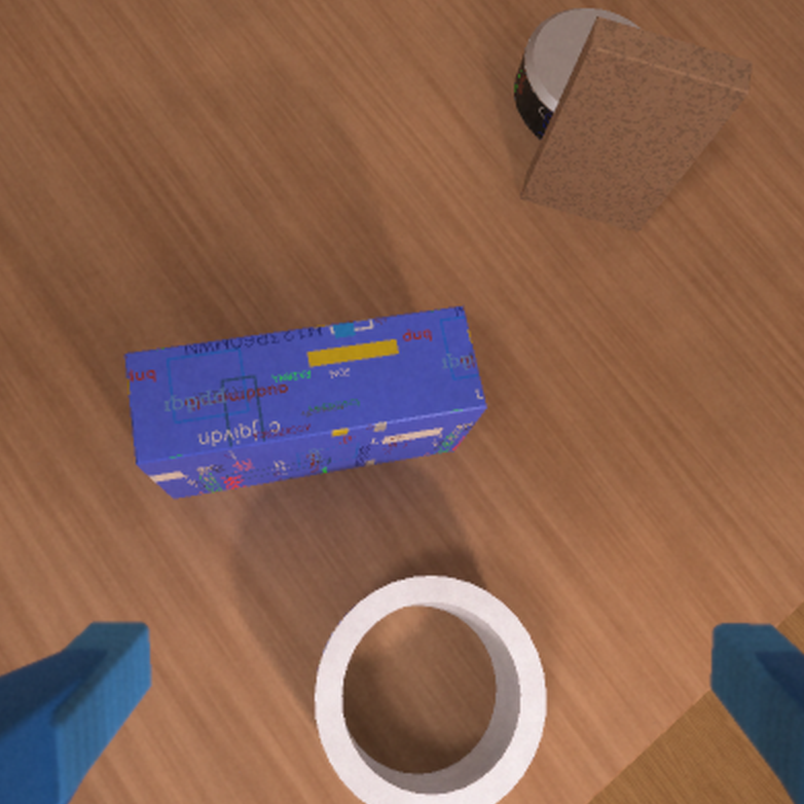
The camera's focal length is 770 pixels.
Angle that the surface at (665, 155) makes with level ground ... 90°
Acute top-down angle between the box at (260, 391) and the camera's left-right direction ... 11°
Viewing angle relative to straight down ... 17°
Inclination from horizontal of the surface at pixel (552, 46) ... 0°
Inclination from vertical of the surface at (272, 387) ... 90°
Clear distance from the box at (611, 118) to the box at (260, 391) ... 4.6 inches
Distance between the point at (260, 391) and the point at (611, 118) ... 8.4 inches
